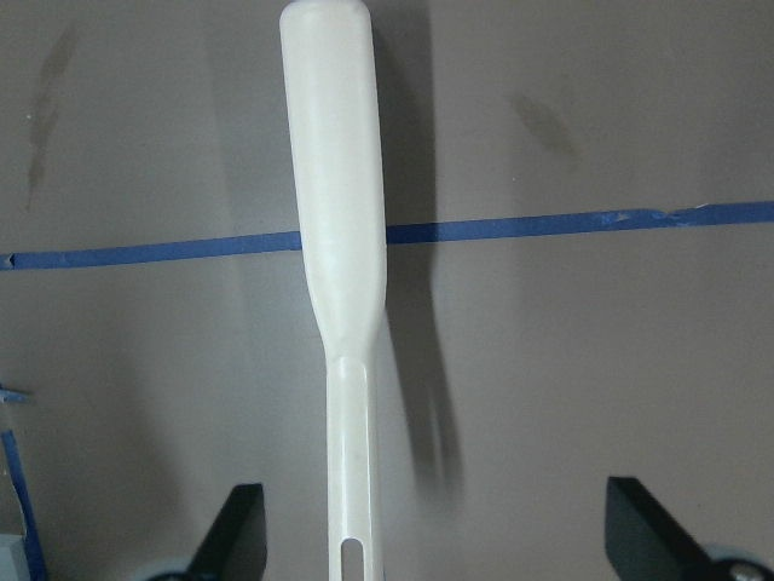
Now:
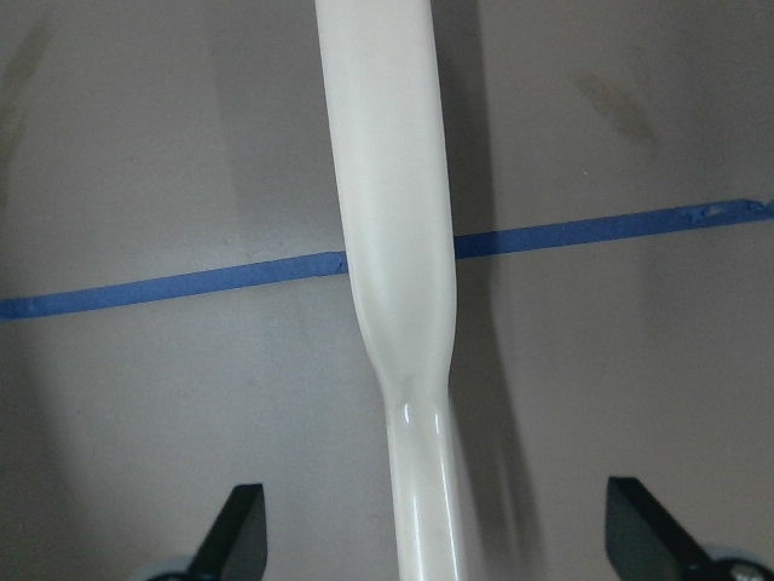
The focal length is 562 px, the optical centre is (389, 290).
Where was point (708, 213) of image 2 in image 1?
[616, 219]
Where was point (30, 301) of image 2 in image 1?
[63, 255]
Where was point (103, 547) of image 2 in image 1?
[118, 452]
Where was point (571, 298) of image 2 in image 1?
[496, 282]
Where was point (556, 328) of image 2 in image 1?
[483, 306]
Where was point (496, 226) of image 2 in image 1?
[438, 219]
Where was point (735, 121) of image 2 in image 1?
[645, 142]
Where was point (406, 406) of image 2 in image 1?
[341, 360]
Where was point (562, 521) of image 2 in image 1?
[479, 460]
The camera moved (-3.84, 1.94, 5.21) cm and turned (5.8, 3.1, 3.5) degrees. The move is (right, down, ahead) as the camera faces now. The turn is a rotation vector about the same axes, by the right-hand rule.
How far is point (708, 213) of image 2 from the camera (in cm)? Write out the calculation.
Same point in image 1: (616, 219)
Lens distortion: small
Corrected for the turn = (616, 219) rotated by (-5.8, -3.1, -3.5) degrees = (577, 265)
Disparity in x = 577 - 708 = -131 px
Pixels from centre = 577 - 389 = 188 px
Depth = (focal length * move right - pixels from centre * move ahead) / disparity = (562 * (-3.84) - 188 * 5.21) / (-131) = (-2158.08 - 979.48) / (-131) = -3137.56 / (-131) = 24.0 cm
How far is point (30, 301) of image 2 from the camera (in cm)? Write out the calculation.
Same point in image 1: (63, 255)
Lens distortion: small
Corrected for the turn = (63, 255) rotated by (-5.8, -3.1, -3.5) degrees = (21, 333)
Disparity in y = 333 - 301 = 32 px
Pixels from centre = 333 - 290 = 43 px
Depth = (focal length * move down - pixels from centre * move ahead) / disparity = (562 * 1.94 - 43 * 5.21) / 32 = (1090.28 - 224.03) / 32 = 866.25 / 32 = 27.1 cm
